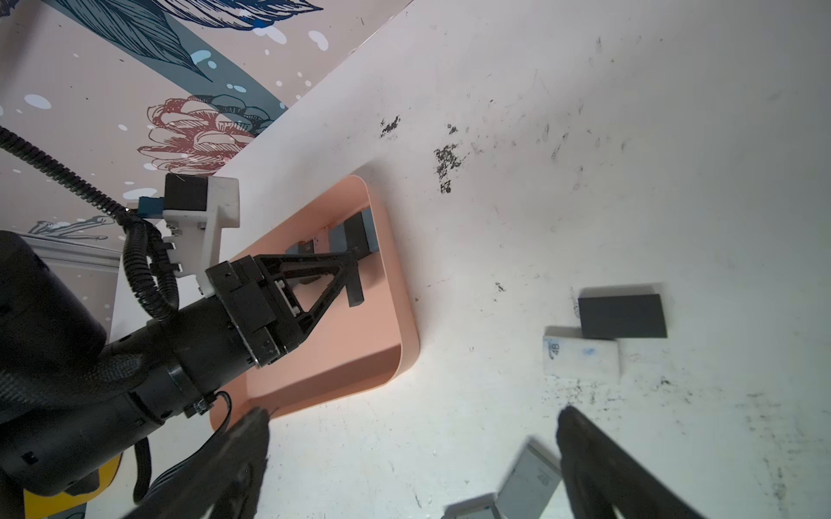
Should the camera pan right to bring the black eraser near (621, 316) to the centre of the shot?
Answer: yes
After a top-bottom mirror of this image, would the white eraser near (587, 359) sit in the left or right half?
Answer: right
